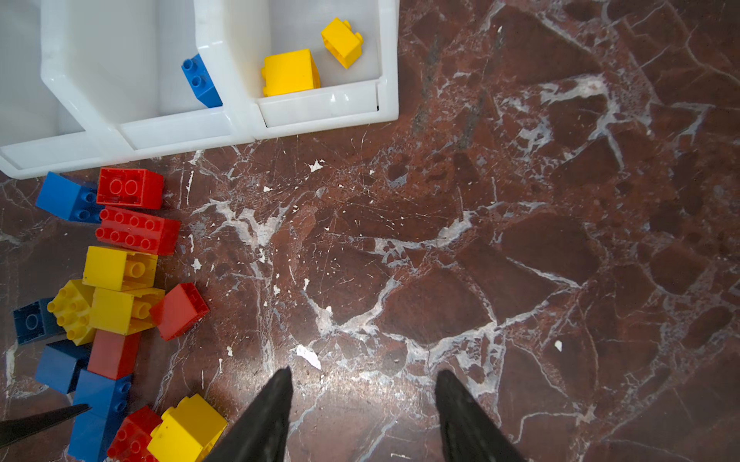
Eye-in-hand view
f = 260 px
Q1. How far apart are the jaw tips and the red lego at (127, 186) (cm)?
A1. 27.3 cm

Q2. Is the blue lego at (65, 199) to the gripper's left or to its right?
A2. left

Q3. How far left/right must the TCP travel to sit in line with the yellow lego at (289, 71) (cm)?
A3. left 5.4 cm

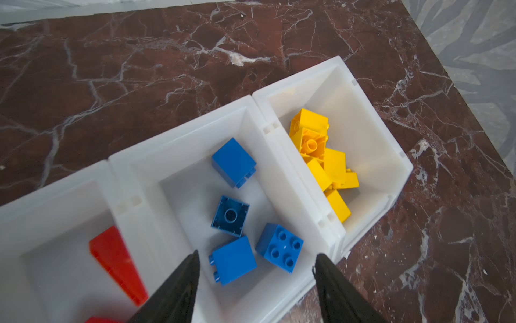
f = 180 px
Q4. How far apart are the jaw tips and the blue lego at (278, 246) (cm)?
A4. 8.8 cm

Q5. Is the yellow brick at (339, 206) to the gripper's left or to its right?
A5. right

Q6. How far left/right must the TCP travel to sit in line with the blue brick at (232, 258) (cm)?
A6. left 2.4 cm

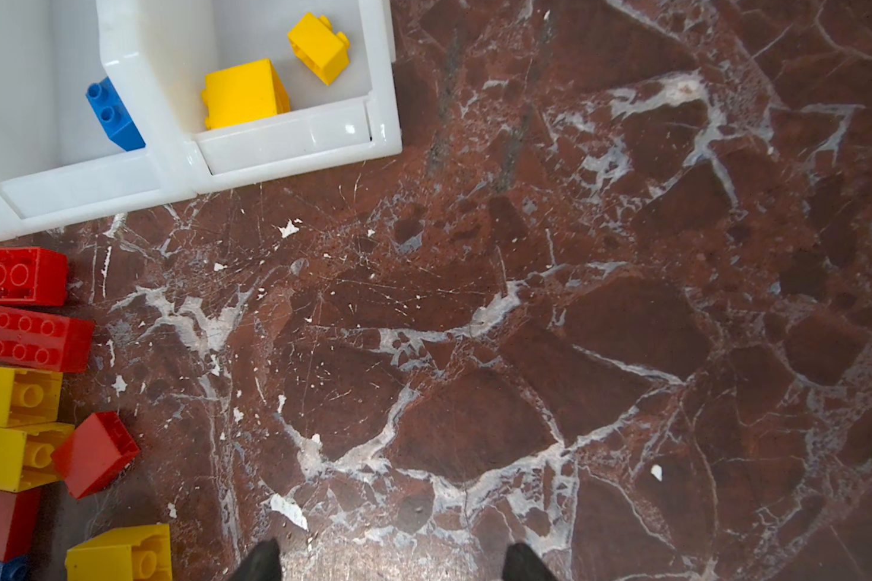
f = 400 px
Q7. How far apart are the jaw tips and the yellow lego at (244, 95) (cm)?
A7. 22.7 cm

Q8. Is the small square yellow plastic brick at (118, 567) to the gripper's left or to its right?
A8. left

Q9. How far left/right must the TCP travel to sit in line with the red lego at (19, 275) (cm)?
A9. left 23.0 cm

